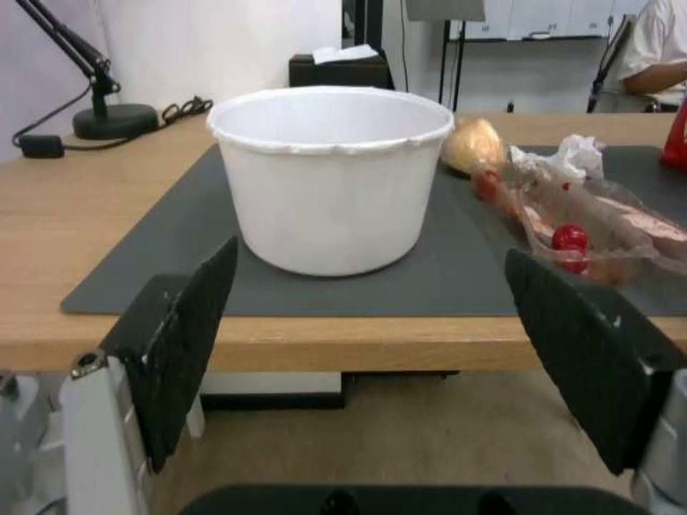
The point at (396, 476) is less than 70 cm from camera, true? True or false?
False.

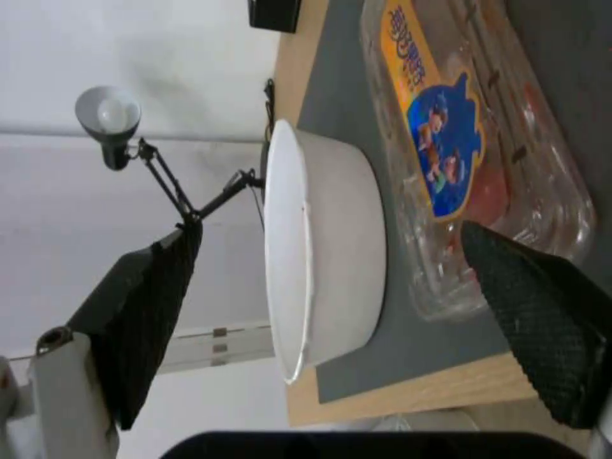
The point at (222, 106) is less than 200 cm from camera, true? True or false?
True.

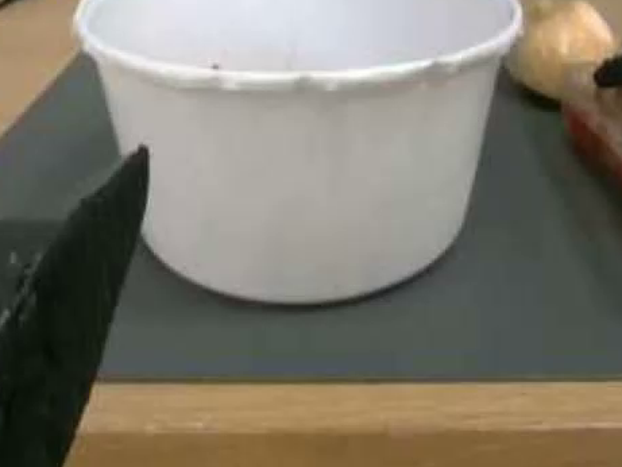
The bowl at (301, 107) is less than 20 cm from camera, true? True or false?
False.

